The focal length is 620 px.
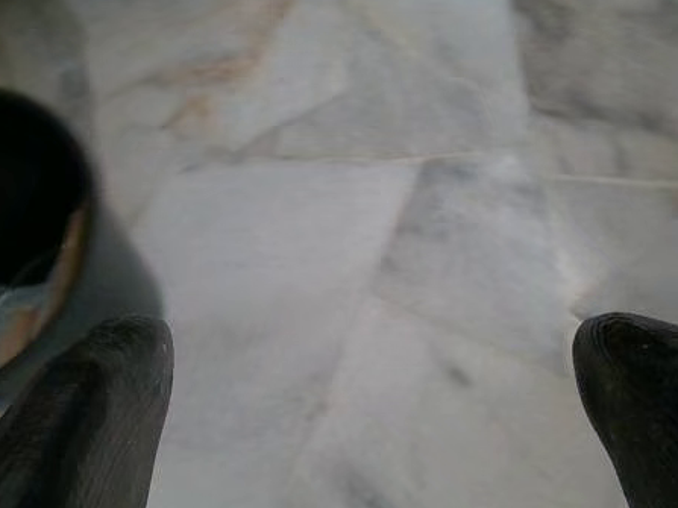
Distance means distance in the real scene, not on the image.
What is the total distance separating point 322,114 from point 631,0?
46.9 centimetres

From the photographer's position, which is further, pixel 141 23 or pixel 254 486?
pixel 141 23

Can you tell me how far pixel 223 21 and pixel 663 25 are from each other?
61.3 centimetres

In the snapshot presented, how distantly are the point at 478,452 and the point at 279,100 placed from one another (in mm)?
514

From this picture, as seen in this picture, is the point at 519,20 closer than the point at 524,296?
No

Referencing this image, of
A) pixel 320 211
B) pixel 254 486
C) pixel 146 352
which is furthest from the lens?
pixel 320 211

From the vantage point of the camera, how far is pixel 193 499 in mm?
648

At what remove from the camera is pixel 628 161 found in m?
0.831

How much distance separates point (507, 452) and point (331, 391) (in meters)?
0.201

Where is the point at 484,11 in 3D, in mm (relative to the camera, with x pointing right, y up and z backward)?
(200, 337, -900)

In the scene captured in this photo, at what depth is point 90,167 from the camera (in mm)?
479

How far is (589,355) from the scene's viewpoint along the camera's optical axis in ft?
0.324

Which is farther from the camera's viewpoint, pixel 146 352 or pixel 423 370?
pixel 423 370

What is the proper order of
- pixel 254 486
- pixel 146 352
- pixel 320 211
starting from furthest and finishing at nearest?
pixel 320 211
pixel 254 486
pixel 146 352

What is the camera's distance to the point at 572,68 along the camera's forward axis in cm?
87.7

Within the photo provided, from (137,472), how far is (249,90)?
821mm

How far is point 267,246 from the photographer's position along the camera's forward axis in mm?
769

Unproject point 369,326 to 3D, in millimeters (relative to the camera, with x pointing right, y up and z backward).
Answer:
(34, -87, -725)

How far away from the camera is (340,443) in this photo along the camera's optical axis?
0.674m

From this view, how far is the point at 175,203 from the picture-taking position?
2.616 feet

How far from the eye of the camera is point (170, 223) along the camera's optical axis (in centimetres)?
78.7

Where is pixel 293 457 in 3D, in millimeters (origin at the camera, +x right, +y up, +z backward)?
(-51, -225, -667)

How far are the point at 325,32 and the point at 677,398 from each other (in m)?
0.873
